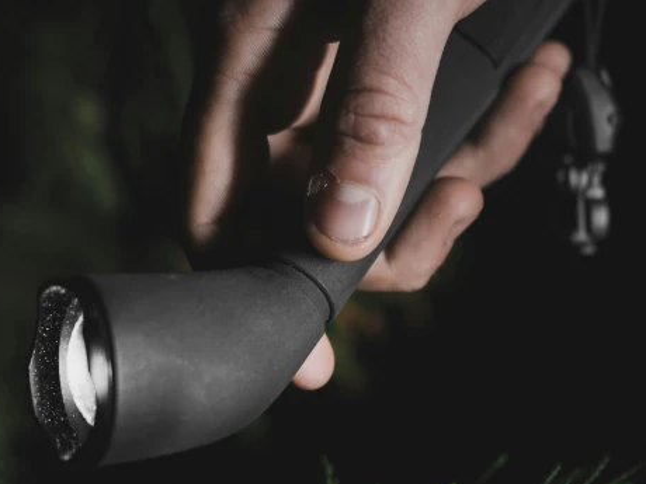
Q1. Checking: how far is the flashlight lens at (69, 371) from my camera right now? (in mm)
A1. Approx. 268 mm.

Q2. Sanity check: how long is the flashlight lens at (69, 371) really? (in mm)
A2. Approx. 36 mm.

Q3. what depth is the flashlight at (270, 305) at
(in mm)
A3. Approx. 270 mm.

